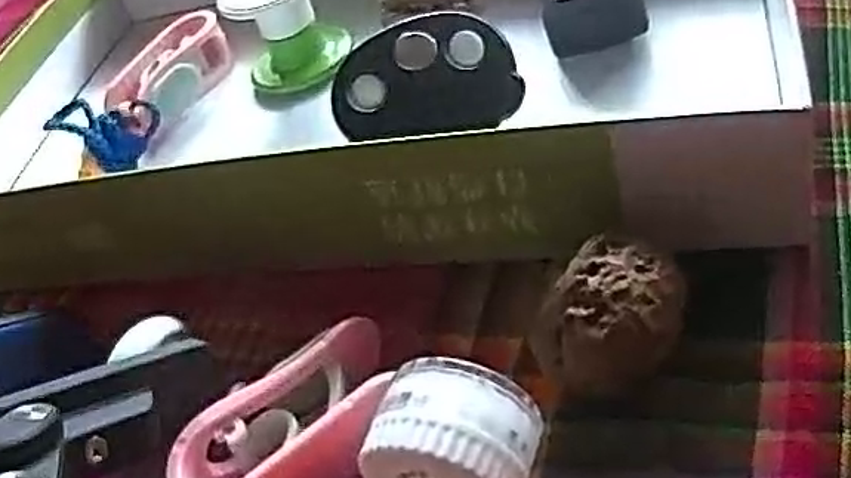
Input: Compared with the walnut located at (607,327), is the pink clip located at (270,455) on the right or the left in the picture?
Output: left
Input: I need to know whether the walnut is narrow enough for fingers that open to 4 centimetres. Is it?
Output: yes
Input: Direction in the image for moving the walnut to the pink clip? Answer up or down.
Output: down
